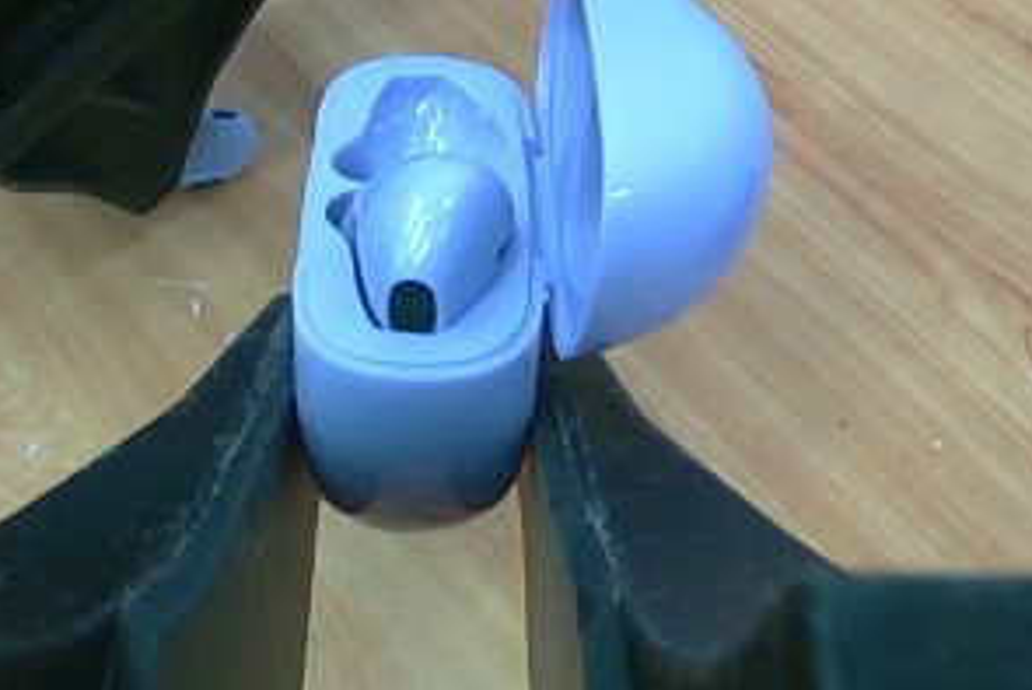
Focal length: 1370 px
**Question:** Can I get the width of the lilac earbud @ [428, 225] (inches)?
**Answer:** 0.5 inches

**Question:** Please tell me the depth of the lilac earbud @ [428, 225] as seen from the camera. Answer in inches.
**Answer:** 4.3 inches

